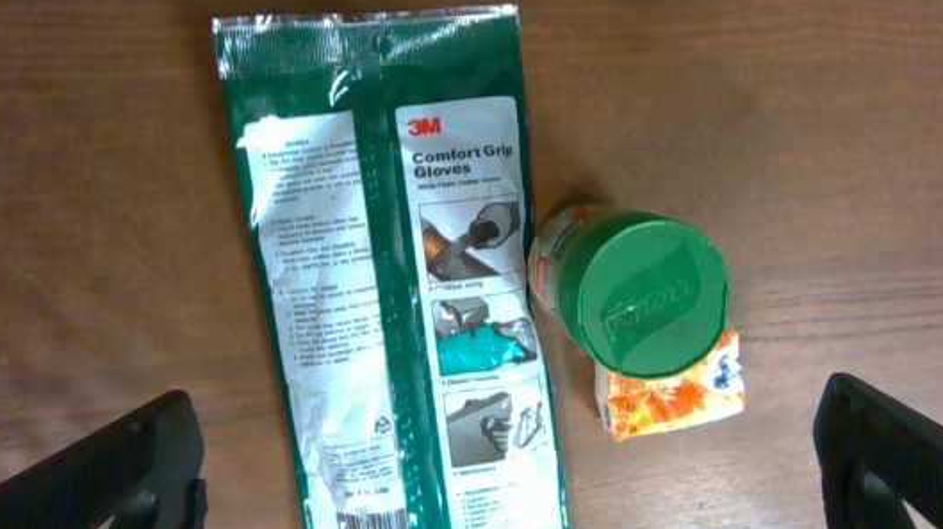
In the pointing direction, the distance still to close between the jaws and the green-lidded jar is 0.121 meters.
The end effector points straight at the packet near (377, 98) after shifting 0.055 meters left and 0.002 meters up.
To line the gripper up with the green-lidded jar, it needs to move 0.053 meters right.
In the gripper's forward direction, the gap from the tips to the packet near (377, 98) measures 0.198 meters.
